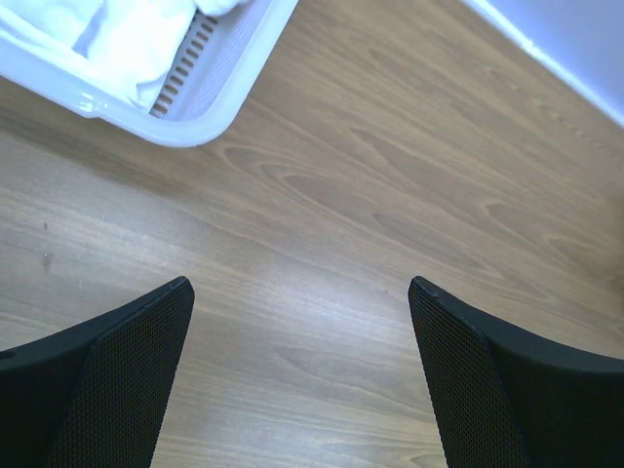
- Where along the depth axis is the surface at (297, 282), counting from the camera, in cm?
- approximately 33.7 centimetres
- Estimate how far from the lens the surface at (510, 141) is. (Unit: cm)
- approximately 46.9 centimetres
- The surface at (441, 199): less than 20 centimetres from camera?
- no
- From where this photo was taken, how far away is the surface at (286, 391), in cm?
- approximately 32.2 centimetres
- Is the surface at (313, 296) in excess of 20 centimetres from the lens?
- yes
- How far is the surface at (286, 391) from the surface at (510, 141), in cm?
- approximately 39.3 centimetres
